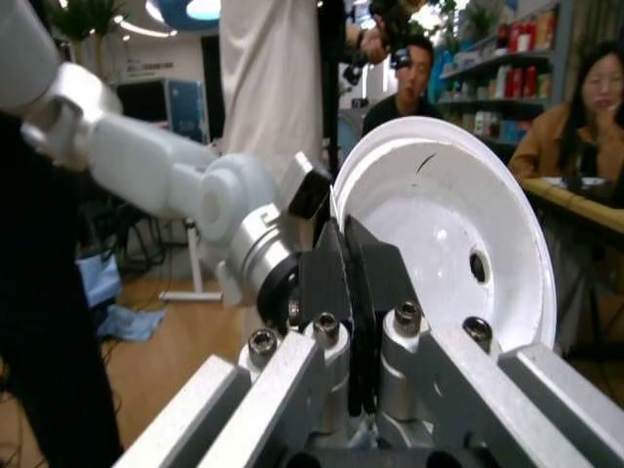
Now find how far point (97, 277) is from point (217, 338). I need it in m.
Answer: 0.90
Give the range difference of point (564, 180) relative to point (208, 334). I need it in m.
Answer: -0.84
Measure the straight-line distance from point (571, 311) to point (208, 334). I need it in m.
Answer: 2.07
